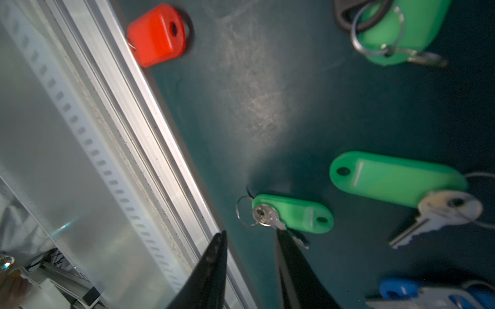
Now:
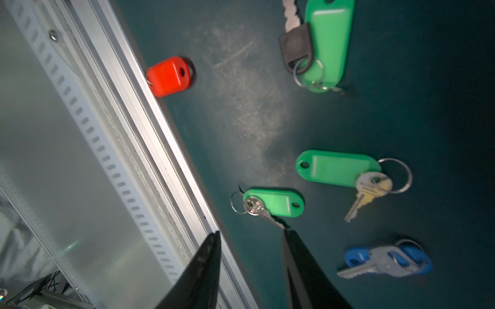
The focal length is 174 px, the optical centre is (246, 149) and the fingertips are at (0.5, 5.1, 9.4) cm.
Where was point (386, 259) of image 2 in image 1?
[445, 302]
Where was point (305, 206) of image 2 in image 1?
[335, 222]
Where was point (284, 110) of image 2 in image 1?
[320, 91]
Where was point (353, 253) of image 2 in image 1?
[393, 285]
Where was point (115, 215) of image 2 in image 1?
[104, 205]
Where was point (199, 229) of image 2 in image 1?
[197, 230]
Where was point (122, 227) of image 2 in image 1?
[112, 217]
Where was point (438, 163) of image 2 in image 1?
out of view
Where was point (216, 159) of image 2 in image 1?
[220, 154]
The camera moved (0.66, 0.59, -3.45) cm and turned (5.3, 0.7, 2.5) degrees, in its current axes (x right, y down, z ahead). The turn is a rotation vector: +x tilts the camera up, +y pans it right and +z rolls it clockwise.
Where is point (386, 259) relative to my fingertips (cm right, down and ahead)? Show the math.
In image 1: (445, 302)
Lens distortion: small
Without the rotation = (445, 302) rotated by (-5.3, -0.7, -2.5) degrees = (465, 321)
Shift in x = 465 - 386 = 79 px
Pixels from centre = 465 - 246 = 219 px
Depth = (focal length · move right - pixels from centre · move ahead) / shift = (174 · 0.66 - 219 · (-3.45)) / 79 = (114.84 - (-755.55)) / 79 = 870.39 / 79 = 11.0 cm
Right of the camera ≈ 8.9 cm
Down from the camera ≈ 6.5 cm
From the fingertips = (right, down, depth) - fingertips = (8.9, 6.5, 11.0) - (0.5, 5.1, 9.4) = (8.4, 1.4, 1.6) cm
Would closing now pinch that exact spot? no
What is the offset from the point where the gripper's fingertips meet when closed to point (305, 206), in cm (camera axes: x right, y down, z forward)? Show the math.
In image 1: (335, 222)
Lens distortion: small
Without the rotation = (335, 222) rotated by (-5.3, -0.7, -2.5) degrees = (340, 237)
Shift in x = 340 - 305 = 35 px
Pixels from centre = 340 - 246 = 94 px
Depth = (focal length · move right - pixels from centre · move ahead) / shift = (174 · 0.66 - 94 · (-3.45)) / 35 = (114.84 - (-324.3)) / 35 = 439.14 / 35 = 12.5 cm
Right of the camera ≈ 4.3 cm
Down from the camera ≈ 3.8 cm
From the fingertips = (right, down, depth) - fingertips = (4.3, 3.8, 12.5) - (0.5, 5.1, 9.4) = (3.8, -1.3, 3.1) cm
Would closing now pinch that exact spot? no
